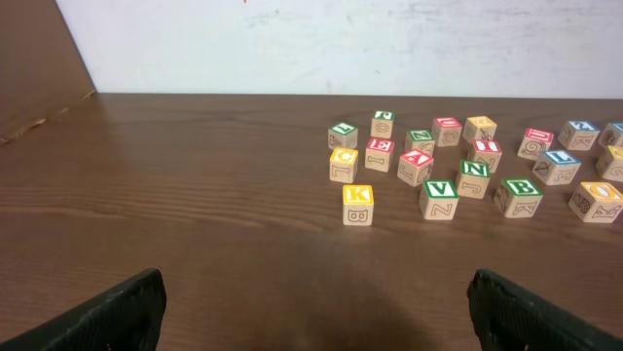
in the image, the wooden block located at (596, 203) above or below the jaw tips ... above
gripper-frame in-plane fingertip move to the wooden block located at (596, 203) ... 0.277 meters to the right, 0.087 meters down
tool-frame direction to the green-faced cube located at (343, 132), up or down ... down
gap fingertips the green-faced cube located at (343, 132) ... 0.346 meters
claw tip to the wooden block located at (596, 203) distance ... 0.349 meters
